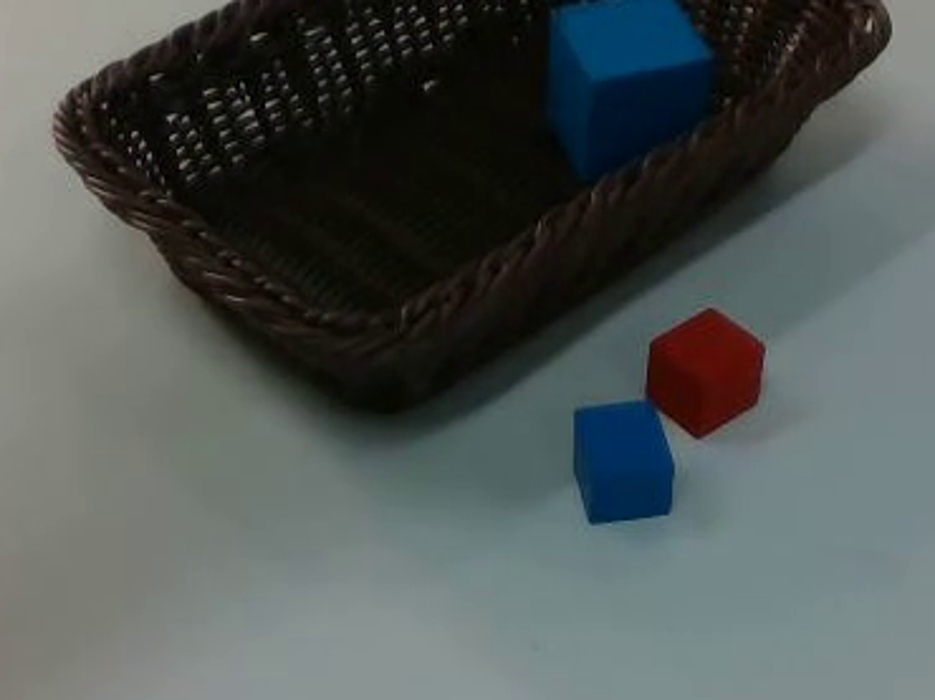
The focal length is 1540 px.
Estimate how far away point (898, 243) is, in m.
0.621
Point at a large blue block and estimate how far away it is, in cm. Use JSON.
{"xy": [625, 82], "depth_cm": 59.0}
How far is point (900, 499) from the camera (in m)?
0.529
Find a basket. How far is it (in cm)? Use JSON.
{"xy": [274, 286], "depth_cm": 50.7}
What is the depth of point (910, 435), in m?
0.549
